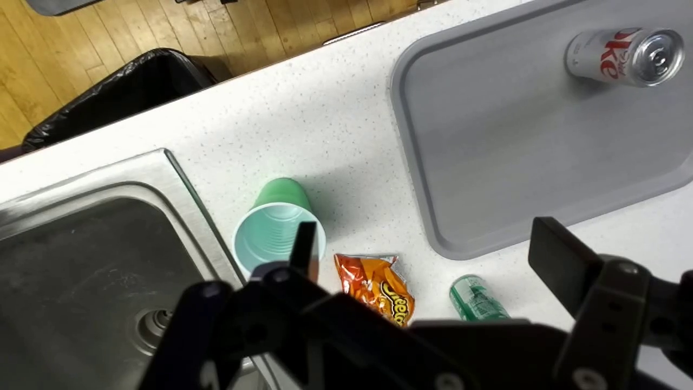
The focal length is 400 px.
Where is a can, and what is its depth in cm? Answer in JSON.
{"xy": [634, 56], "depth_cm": 37.8}
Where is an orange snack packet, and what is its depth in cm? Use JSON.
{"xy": [374, 283], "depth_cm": 51.1}
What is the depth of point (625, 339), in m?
0.078
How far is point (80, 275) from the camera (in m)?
0.625
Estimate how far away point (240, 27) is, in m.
1.219
